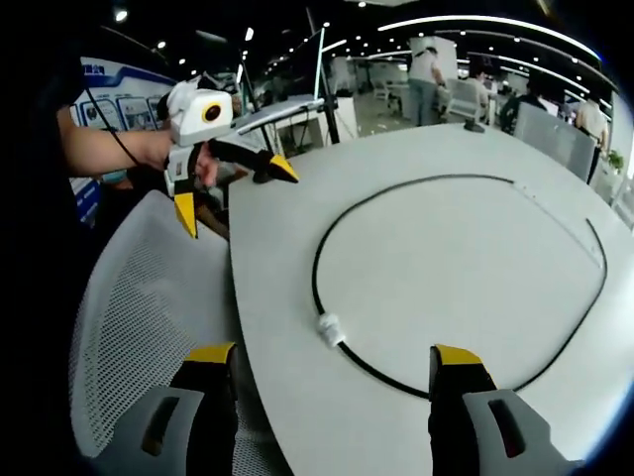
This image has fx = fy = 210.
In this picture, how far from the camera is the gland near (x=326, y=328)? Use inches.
The camera is 7.5 in from the gland near (x=326, y=328).
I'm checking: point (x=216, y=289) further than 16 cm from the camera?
Yep.
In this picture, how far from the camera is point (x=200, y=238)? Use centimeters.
Looks like 29.4 cm.
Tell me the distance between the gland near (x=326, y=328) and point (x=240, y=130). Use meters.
Somewhere around 0.525 m.
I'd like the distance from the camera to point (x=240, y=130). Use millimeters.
Close to 461 mm.
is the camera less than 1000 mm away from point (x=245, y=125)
Yep.
